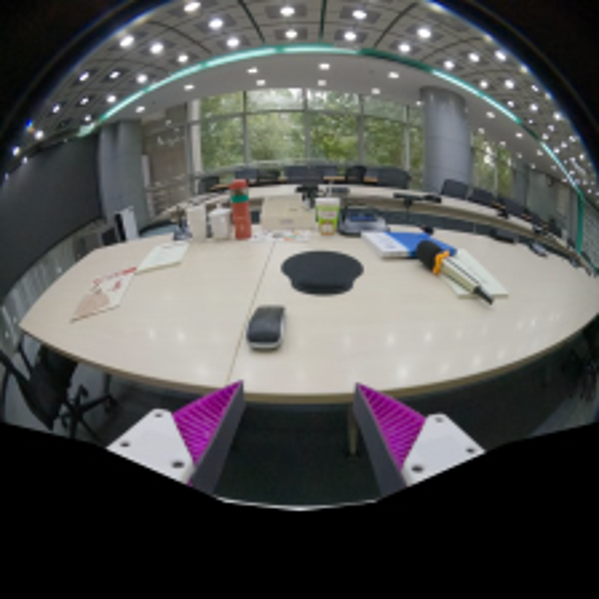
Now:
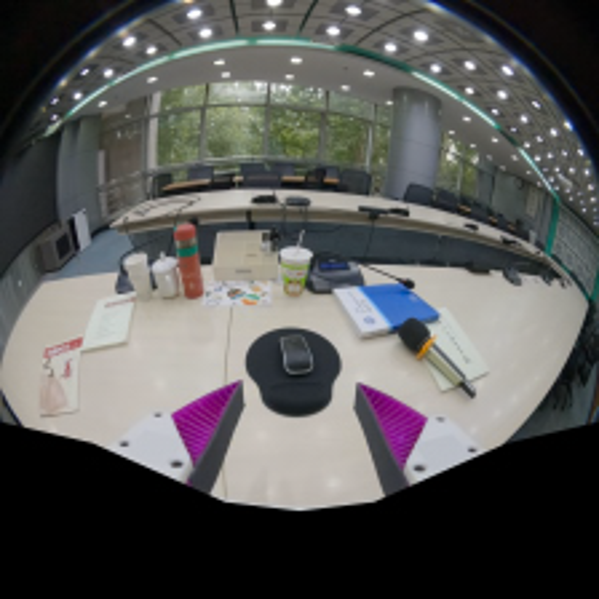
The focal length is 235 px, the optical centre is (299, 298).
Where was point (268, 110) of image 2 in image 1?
[306, 116]
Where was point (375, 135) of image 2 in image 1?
[413, 139]
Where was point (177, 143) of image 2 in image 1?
[220, 151]
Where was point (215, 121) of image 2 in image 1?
[256, 129]
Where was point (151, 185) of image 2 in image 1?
[198, 187]
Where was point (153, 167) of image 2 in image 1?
[199, 170]
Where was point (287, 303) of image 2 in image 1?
[321, 240]
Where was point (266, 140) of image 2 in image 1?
[308, 148]
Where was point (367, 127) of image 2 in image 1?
[403, 129]
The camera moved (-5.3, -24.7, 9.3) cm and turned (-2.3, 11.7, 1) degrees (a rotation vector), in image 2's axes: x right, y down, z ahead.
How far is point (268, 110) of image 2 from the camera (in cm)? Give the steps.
Same point in image 1: (306, 116)
Lens distortion: too large to triangulate
Depth by eye ≈ 391.7 cm
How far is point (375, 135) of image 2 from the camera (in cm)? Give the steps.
Same point in image 1: (413, 139)
Lens distortion: too large to triangulate
Depth by eye ≈ 463.5 cm
